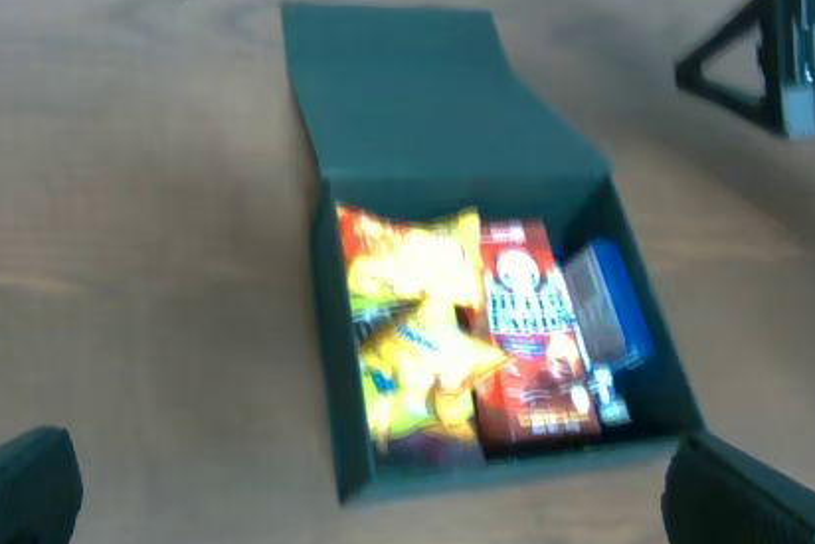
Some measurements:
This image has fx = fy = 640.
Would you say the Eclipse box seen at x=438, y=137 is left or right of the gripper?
right
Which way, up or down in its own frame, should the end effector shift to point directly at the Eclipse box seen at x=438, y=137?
down
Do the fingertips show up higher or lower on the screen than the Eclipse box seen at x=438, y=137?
lower
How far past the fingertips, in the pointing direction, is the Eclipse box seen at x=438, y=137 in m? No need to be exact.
0.36
